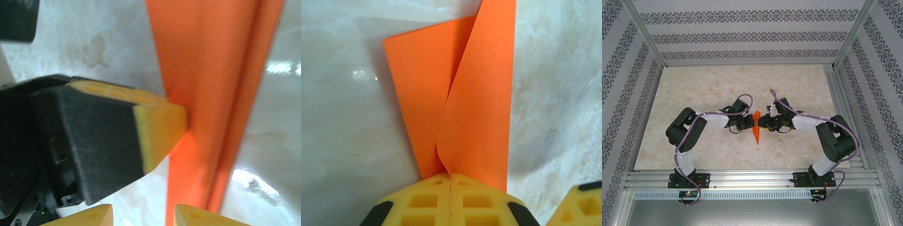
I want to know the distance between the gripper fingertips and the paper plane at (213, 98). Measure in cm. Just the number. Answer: 6.4
